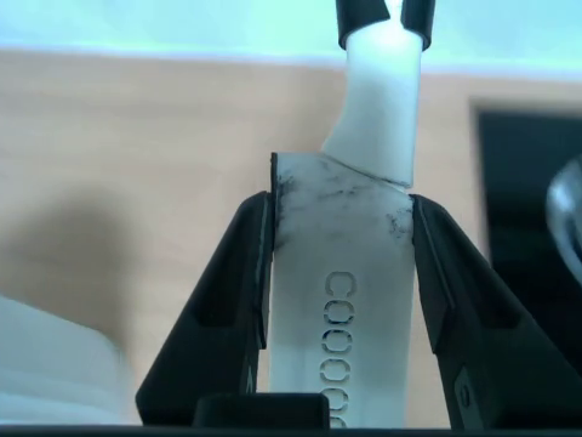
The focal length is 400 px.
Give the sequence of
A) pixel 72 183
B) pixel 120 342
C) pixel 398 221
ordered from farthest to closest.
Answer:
pixel 72 183 → pixel 120 342 → pixel 398 221

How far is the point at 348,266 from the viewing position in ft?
0.427

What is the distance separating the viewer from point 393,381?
13.2 centimetres

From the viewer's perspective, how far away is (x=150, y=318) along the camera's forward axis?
0.419 meters

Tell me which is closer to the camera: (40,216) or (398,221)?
(398,221)

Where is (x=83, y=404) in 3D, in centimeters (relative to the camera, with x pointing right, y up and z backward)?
(-15.6, -14.0, -30.4)

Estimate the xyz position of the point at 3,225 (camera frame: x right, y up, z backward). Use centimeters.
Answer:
(-35.7, -0.8, -50.8)

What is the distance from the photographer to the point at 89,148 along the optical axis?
0.564 metres

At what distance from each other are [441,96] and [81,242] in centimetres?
49.6

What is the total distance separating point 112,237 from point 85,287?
0.064 meters

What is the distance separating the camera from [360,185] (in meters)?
0.132

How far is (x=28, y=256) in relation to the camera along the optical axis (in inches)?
18.79

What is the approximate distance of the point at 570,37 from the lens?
44.9 centimetres

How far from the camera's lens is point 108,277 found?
1.479ft

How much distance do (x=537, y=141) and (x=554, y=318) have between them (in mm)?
224

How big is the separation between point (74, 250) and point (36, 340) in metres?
0.198

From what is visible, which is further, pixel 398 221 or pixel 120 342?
pixel 120 342
